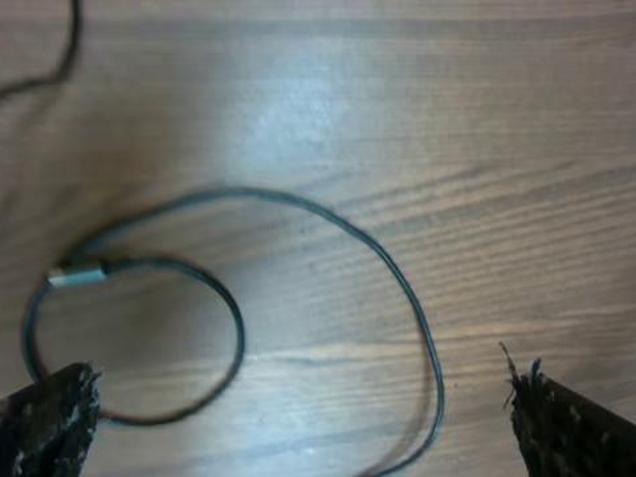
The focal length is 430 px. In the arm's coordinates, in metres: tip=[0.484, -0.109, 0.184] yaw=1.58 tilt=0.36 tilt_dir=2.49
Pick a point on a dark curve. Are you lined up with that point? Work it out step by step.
Dark curve: pixel (81, 252)
Where the gripper would land: (244, 241)
Gap right in the picture ~ -0.096 m
Gap up in the picture ~ -0.003 m
Picture right, in the arm's axes = (cos(yaw), sin(yaw)) = (cos(1.58), sin(1.58)) = (-0.009, 1.000)
Picture up, in the arm's axes = (-sin(yaw), cos(yaw)) = (-1.000, -0.009)
Move = gap right * picture right + gap up * picture up = -0.096 * (-0.009, 1.000) + (-0.003) * (-1.000, -0.009) = (0.004, -0.096) m
New position = tip + move = (0.484, -0.109) + (0.004, -0.096) = (0.488, -0.205) m
Distance to move = sqrt(0.004**2 + (-0.096)**2) = 0.096 m
Lined up (within 0.02 m)? 0.096 >= 0.02, so no
